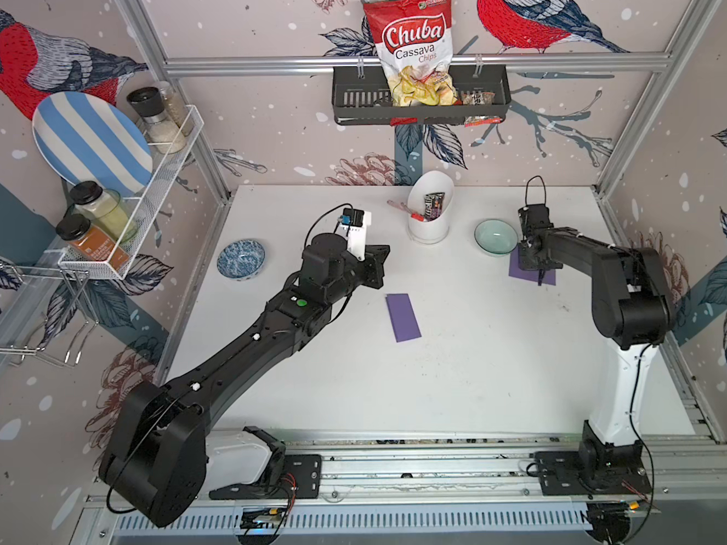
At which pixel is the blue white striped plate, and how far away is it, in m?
(103, 147), 0.746 m
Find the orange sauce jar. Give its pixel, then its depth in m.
(94, 243), 0.625 m
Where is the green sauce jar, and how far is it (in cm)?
(105, 209), 65.8 cm
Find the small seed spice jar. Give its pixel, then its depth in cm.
(174, 103), 86.1 cm
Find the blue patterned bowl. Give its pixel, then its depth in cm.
(242, 259), 106.6 cm
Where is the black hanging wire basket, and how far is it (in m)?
(361, 94), 0.961 m
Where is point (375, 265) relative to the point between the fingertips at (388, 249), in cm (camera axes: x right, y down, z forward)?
-2.3, 2.1, -10.7
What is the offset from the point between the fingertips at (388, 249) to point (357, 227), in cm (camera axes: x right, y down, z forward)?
-5.5, -4.7, -10.4
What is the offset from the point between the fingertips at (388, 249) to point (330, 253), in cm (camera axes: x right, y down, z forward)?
-8.7, -0.8, -20.1
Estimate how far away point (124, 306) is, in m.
0.849
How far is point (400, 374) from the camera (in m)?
0.877
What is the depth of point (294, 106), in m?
1.077
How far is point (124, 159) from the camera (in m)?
0.782
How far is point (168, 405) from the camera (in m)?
0.444
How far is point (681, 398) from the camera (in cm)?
84.6
